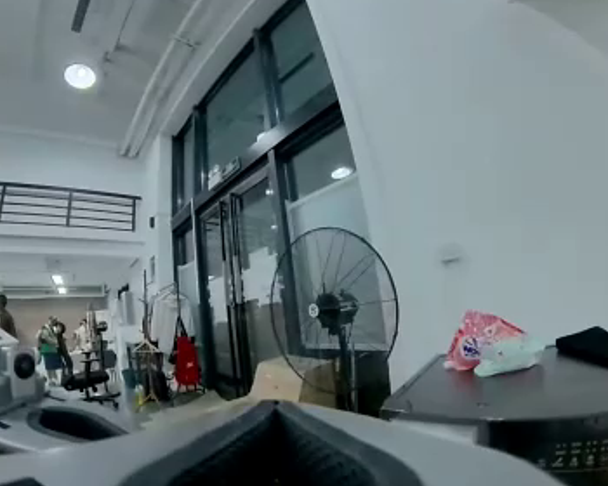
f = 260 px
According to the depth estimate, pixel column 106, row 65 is 3.2 meters from the camera.
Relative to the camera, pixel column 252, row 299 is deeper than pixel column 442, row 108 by 1.4 meters.
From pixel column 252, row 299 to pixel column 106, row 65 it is 4.4 meters.
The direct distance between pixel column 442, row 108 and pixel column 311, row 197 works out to 1.3 meters.
